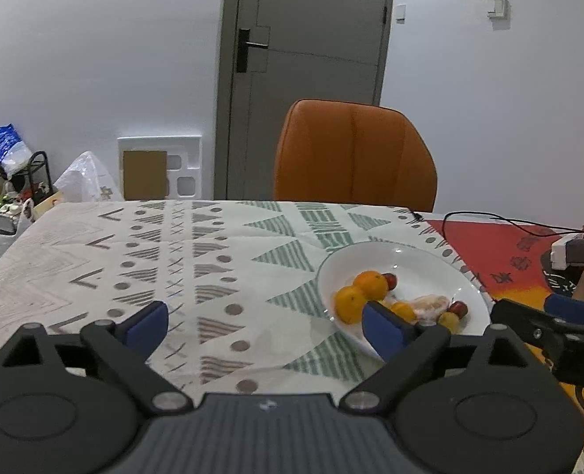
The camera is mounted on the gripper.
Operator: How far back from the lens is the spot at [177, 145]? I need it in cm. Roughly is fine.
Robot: 161 centimetres.
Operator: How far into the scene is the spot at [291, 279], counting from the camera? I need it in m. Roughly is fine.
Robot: 0.40 metres.
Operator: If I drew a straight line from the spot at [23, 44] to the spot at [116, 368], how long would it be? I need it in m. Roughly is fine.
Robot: 2.06 metres.
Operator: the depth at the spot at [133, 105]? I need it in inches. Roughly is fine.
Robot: 58 inches.
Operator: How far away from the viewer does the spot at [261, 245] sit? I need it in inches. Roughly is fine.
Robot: 18 inches.
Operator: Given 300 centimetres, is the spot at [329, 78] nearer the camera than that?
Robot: Yes.
